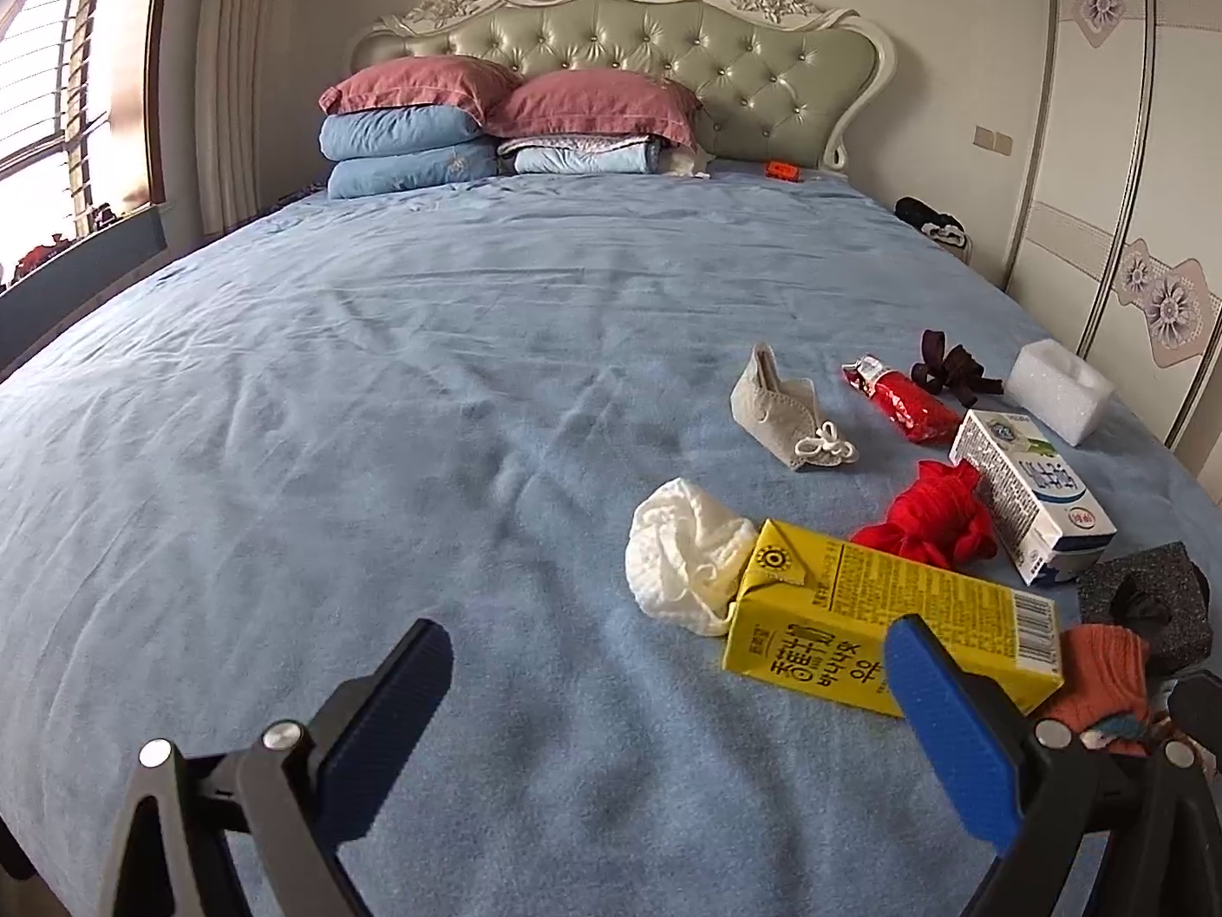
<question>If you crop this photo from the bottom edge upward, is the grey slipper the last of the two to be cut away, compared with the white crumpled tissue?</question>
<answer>Yes</answer>
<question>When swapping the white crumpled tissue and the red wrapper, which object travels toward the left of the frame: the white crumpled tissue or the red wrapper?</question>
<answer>The red wrapper</answer>
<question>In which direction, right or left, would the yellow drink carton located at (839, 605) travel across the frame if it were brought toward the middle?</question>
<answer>Left</answer>
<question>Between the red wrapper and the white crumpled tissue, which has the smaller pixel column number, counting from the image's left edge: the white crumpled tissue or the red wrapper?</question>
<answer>The white crumpled tissue</answer>
